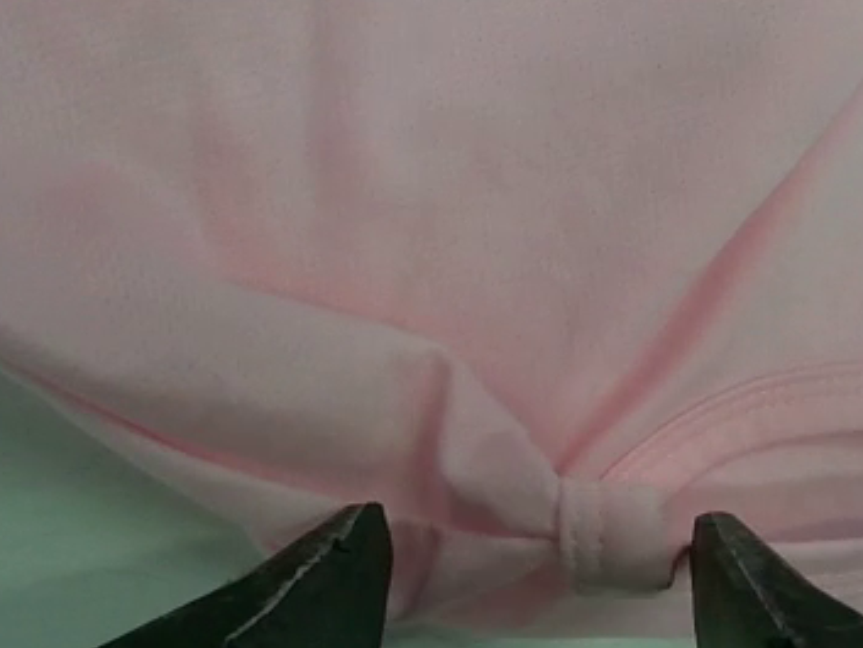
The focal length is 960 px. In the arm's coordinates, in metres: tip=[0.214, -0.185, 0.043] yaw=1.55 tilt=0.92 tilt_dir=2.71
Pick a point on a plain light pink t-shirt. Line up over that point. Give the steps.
Plain light pink t-shirt: at (553, 191)
Spot straight below the gripper: (504, 518)
Offset right in the picture ≈ 0.014 m
Offset up in the picture ≈ 0.056 m
Picture right, in the arm's axes = (cos(yaw), sin(yaw)) = (cos(1.55), sin(1.55)) = (0.021, 1.000)
Picture up, in the arm's axes = (-sin(yaw), cos(yaw)) = (-1.000, 0.021)
Move = offset right * picture right + offset up * picture up = 0.014 * (0.021, 1.000) + 0.056 * (-1.000, 0.021) = (-0.056, 0.015) m
New position = tip + move = (0.214, -0.185) + (-0.056, 0.015) = (0.158, -0.170) m
Length of the move = sqrt((-0.056)^2 + 0.015^2) = 0.058 m
Already lined up (within 0.02 m)? 0.058 >= 0.02, so no
